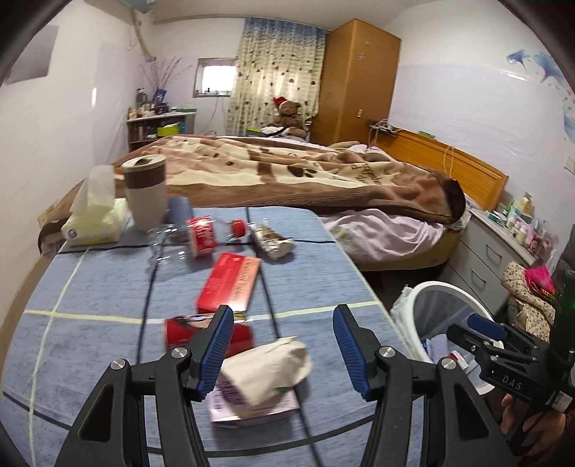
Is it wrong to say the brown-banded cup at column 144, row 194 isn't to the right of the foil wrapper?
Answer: No
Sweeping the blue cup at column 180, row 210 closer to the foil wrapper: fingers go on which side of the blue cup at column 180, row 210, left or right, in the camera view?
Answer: Left
